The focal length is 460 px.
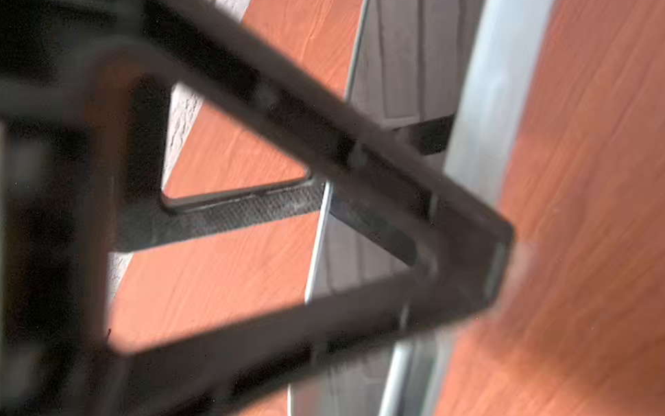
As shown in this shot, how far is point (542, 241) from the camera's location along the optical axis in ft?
0.587

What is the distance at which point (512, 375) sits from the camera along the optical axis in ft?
0.549

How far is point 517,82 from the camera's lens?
0.081 meters

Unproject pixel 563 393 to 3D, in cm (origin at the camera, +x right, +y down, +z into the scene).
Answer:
(7.6, 5.8, 15.4)

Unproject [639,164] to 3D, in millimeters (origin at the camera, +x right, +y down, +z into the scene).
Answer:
(103, -13, 165)

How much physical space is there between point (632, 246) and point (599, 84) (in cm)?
6.3

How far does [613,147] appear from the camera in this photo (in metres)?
0.174

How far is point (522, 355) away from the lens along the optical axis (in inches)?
6.63

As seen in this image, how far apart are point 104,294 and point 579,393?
5.94 inches

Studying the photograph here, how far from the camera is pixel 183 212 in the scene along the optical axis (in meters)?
0.144

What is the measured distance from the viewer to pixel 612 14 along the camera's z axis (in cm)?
19.3

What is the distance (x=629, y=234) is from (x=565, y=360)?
0.044 meters

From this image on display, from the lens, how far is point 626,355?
14.6 cm

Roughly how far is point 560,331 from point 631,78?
3.51 inches

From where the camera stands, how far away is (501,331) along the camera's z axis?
177 mm

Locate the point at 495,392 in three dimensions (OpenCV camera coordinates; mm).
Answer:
(60, 64, 170)
